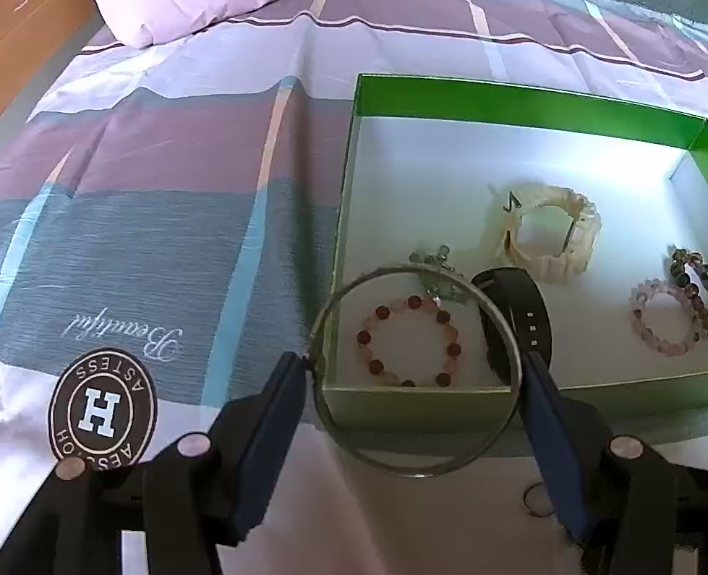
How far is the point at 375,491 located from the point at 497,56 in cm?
42.3

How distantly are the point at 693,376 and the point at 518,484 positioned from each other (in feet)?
0.336

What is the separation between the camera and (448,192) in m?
0.304

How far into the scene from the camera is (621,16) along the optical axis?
18.94 inches

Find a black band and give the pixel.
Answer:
(518, 320)

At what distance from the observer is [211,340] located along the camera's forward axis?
25.2 cm

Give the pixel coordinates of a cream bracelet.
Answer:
(554, 236)

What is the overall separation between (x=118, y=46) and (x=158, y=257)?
1.222ft

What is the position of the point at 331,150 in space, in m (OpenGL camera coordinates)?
(-0.019, 0.105, -0.331)

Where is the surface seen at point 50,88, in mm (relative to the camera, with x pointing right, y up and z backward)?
(-390, 232, -421)

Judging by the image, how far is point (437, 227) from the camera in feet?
0.945

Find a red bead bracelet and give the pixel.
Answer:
(409,343)

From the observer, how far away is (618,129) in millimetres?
273

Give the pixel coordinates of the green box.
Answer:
(525, 95)

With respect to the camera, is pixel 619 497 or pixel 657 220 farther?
pixel 657 220

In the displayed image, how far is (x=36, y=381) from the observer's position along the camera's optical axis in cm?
23.7

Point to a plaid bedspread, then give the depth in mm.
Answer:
[120, 222], 301 mm

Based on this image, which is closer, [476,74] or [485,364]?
[485,364]

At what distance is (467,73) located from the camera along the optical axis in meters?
0.388

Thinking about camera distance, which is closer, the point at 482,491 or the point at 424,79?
the point at 482,491

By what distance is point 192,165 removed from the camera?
32.8cm

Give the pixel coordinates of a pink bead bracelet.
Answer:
(662, 320)

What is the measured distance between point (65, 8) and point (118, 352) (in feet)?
1.607
